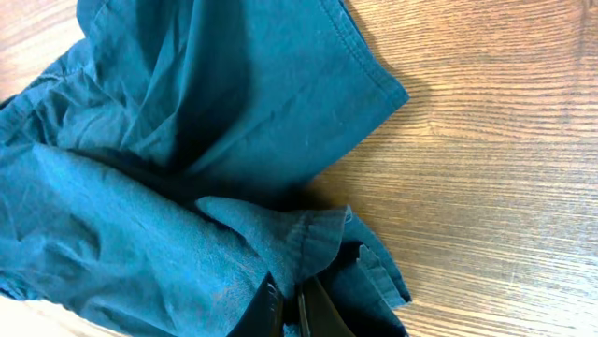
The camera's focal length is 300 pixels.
Is it the surface at 195,221 or the shorts at 167,141 that's farther from the camera? the shorts at 167,141
Please tell me the depth of the surface at 47,269 as seen from the camera. I need it in centimetres. No need to be exact. Write numbers in words. thirty-one centimetres
Which is closest to the camera between the surface at 570,288 and the surface at 135,30? the surface at 570,288
From the viewpoint of this shot, is the surface at 16,123 under 81 centimetres away? yes
If you stretched a string from the shorts at 167,141 straight to the surface at 195,221, how long would it be in centimetres? No need to be exact. Write numbers in words. ten centimetres
Camera distance of the surface at 107,126 in centimetres? No need to be exact. Write numbers in words. thirty centimetres
